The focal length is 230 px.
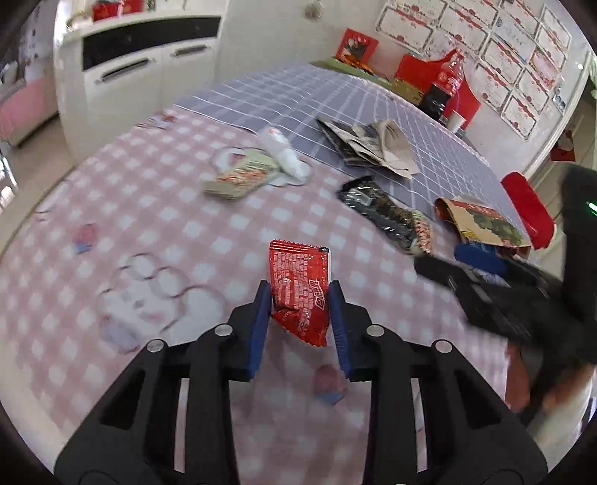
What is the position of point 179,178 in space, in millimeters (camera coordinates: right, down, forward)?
(-101, -44, 171)

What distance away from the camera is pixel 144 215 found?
5.50 inches

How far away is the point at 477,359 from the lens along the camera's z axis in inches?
5.62

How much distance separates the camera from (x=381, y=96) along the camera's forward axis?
24.35 inches

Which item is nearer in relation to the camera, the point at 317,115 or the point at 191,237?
the point at 191,237

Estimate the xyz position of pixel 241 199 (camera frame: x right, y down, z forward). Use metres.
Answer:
(-0.046, -0.025, 0.178)

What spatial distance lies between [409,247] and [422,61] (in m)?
0.984

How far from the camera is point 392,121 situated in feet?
0.939

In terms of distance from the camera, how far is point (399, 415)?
1.56 inches

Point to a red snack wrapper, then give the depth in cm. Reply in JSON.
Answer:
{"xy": [300, 295], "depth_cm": 12.3}

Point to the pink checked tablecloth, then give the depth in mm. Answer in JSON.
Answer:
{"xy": [187, 223], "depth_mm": 149}

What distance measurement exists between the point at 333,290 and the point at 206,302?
2.85 inches

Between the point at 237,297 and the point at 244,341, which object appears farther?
the point at 237,297

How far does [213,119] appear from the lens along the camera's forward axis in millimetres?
240

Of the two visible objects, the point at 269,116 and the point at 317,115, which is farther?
the point at 317,115

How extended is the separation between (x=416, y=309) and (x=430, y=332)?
0.024 meters

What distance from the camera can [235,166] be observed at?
199mm

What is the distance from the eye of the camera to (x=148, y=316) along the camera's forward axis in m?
0.103

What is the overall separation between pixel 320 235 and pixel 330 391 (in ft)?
0.376
